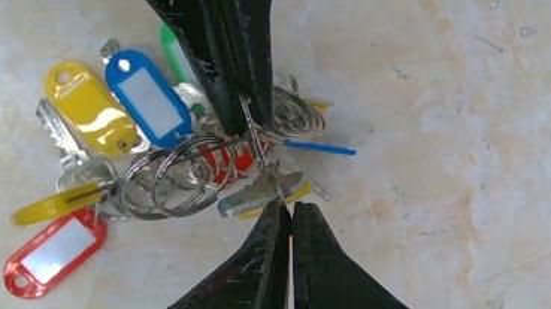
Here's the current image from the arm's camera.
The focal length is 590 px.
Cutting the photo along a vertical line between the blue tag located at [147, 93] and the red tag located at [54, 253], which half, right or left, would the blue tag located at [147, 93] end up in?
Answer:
right
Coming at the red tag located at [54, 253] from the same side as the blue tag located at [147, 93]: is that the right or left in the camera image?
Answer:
right
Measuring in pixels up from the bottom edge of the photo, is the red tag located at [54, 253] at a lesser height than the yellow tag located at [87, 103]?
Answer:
yes
